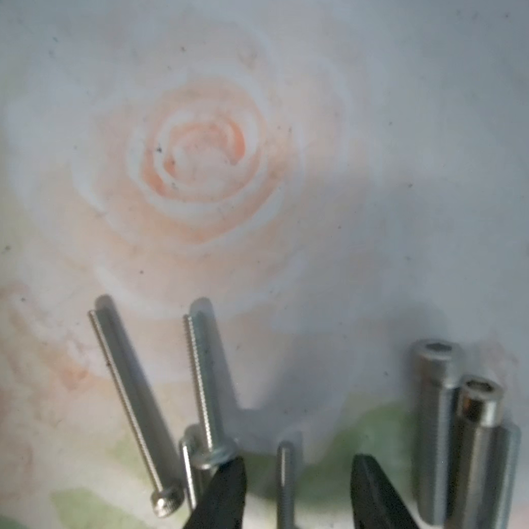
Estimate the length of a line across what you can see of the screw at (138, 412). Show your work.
Physical size ~ 5.7 cm
Edges: (104, 309), (172, 512)
Size in the image = sqrt((172 - 104)**2 + (512 - 309)**2) = 214 px
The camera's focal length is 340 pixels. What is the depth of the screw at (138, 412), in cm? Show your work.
Distance from the camera = focal length * physical size / size in the image = 340 * 5.7 / 214 = 9.1 cm
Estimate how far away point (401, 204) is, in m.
0.092
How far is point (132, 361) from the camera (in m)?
0.096
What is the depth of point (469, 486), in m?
0.097
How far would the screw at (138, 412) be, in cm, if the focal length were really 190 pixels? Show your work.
Distance from the camera = focal length * physical size / size in the image = 190 * 5.7 / 214 = 5.1 cm
